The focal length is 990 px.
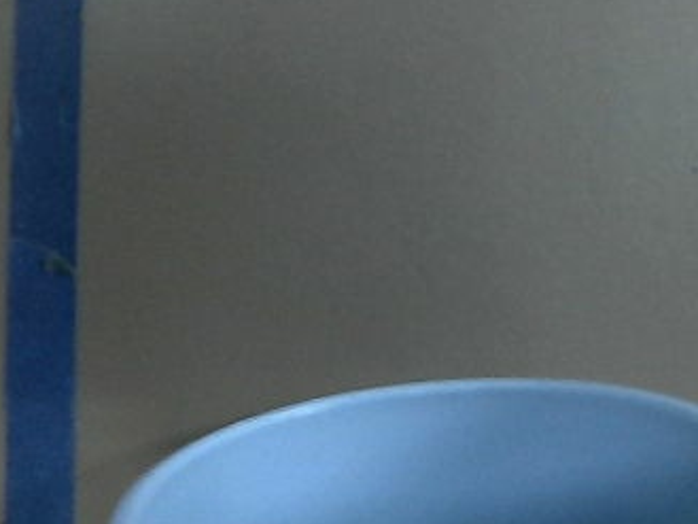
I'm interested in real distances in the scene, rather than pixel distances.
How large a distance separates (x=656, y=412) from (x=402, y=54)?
7.4 cm

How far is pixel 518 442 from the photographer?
16.3cm

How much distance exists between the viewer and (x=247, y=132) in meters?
0.161

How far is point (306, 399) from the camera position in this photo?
0.536 ft

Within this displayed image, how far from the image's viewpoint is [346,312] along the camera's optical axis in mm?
164

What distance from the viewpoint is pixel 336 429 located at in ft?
0.529

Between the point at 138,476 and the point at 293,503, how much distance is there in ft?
0.082

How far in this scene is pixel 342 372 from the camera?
16.4 centimetres

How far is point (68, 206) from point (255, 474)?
2.04 inches

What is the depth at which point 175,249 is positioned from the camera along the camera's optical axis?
159 millimetres

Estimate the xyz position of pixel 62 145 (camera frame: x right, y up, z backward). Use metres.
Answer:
(-0.045, 0.019, -0.156)

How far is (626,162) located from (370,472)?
69 mm

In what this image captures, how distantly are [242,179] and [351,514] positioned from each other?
5.7 cm

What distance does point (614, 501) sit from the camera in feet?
0.534

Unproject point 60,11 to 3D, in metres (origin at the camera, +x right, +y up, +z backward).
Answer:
(-0.046, 0.040, -0.155)

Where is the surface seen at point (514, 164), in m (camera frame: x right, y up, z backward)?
(0.028, 0.017, -0.168)

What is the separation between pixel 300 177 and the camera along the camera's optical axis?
16.2 cm
